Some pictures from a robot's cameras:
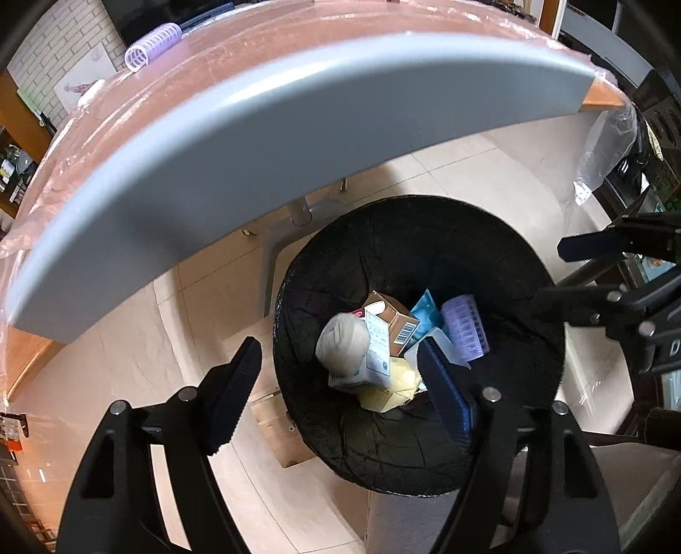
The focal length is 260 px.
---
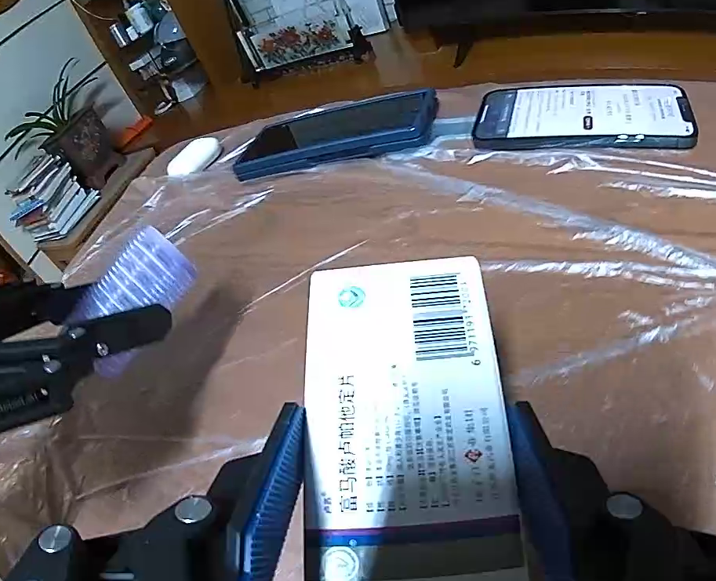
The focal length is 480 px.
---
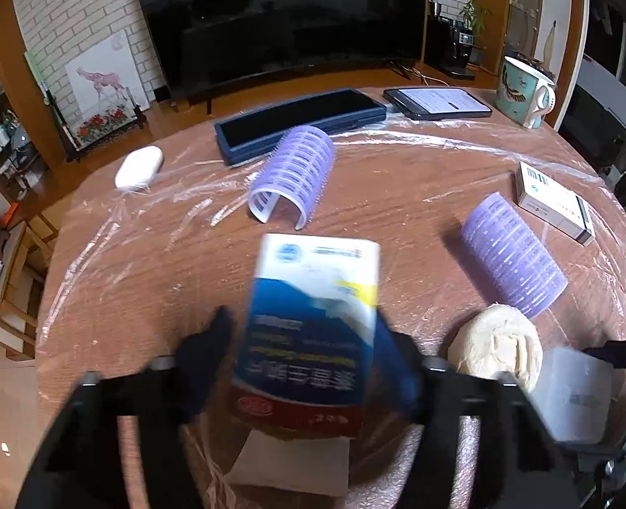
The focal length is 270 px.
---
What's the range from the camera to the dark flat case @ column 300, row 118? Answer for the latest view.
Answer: Roughly 0.215 m.
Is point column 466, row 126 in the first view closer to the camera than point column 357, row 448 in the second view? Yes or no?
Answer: Yes.
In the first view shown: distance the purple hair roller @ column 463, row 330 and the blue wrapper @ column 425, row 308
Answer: Roughly 0.068 m.
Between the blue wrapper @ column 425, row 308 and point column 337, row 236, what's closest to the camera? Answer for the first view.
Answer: Point column 337, row 236.
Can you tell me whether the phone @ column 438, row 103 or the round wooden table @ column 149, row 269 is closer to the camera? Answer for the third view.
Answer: The round wooden table.
